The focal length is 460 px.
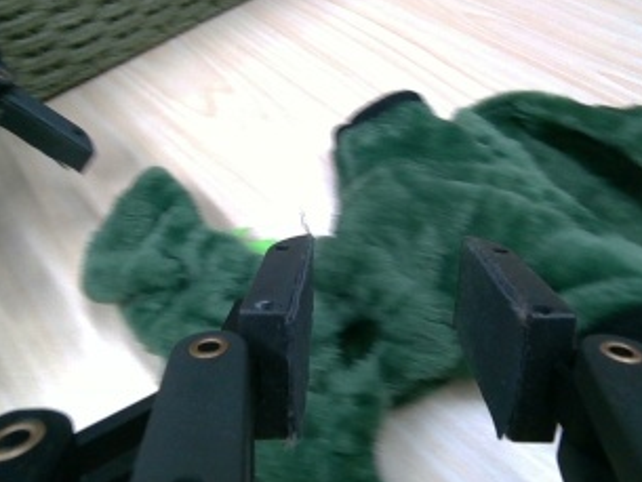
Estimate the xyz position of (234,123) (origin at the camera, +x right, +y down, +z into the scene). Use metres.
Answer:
(-0.050, -0.069, 0.270)

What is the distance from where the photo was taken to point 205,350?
0.07 metres

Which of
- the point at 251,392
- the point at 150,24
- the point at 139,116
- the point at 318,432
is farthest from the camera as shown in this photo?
the point at 150,24

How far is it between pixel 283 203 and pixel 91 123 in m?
0.14

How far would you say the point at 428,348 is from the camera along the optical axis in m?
0.15

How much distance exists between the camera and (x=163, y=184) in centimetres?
20.6

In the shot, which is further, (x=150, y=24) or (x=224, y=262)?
(x=150, y=24)

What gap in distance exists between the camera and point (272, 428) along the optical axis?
76mm

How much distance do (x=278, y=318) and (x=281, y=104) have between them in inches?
8.92

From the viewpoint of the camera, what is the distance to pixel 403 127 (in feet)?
0.66

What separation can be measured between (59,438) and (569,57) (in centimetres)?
31.9

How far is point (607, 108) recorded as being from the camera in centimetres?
19.3

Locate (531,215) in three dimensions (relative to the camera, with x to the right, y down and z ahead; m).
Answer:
(0.072, -0.009, 0.153)

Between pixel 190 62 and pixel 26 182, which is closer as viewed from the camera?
pixel 26 182

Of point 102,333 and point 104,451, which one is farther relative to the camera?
point 102,333

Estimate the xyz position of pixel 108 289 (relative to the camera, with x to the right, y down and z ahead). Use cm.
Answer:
(-8.5, 1.9, 18.7)

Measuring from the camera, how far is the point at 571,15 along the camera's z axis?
0.984ft

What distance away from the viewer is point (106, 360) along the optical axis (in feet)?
0.64

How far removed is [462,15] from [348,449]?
0.29 m

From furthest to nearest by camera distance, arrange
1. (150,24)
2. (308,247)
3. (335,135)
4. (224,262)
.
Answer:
(150,24), (335,135), (224,262), (308,247)

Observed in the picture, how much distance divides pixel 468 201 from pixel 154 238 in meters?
0.12

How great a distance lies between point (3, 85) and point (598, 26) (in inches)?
13.47

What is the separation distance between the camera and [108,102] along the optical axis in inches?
11.58
